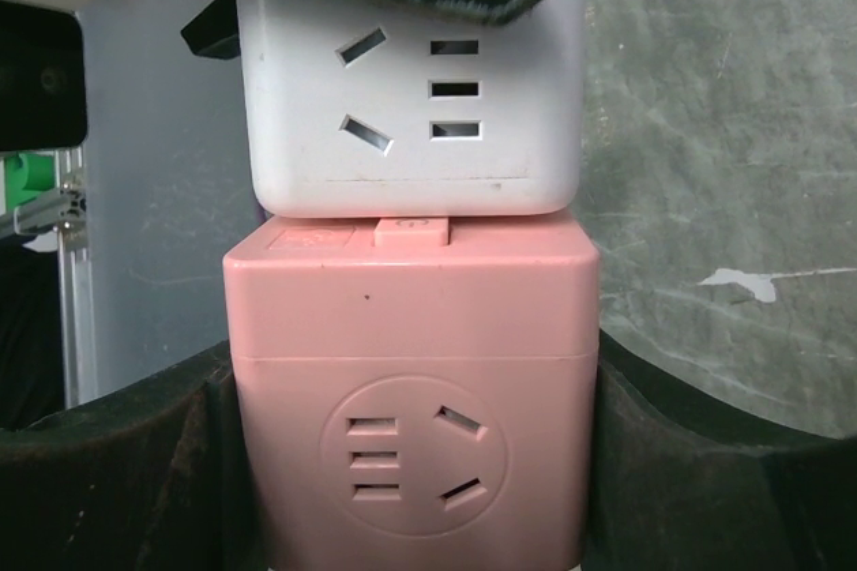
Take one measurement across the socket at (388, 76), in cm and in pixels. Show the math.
Real size ≈ 5.4 cm
Endpoints: (246, 87), (581, 63)
Apparent size = √((581 − 246)² + (87 − 63)²) = 336 px
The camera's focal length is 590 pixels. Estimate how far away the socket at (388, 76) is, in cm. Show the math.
Depth = focal length × real size ÷ apparent size = 590 × 5.4 ÷ 336 = 9.5 cm
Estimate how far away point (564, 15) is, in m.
0.091
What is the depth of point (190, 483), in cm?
8.2
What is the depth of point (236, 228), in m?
0.480
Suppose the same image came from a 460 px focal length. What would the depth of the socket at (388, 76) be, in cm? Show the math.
Depth = focal length × real size ÷ apparent size = 460 × 5.4 ÷ 336 = 7.4 cm
